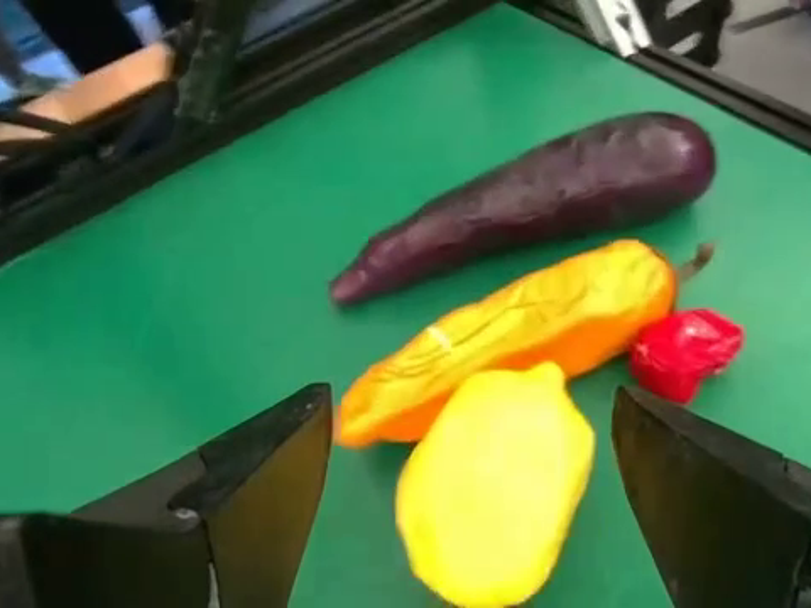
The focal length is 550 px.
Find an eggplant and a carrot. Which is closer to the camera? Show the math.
Eggplant: pixel (533, 200), depth ≈ 20.9 cm
Carrot: pixel (516, 330), depth ≈ 17.7 cm
Depths: 17.7 < 20.9
Closer: carrot
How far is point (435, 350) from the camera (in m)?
0.176
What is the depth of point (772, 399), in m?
0.181
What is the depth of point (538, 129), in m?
0.281
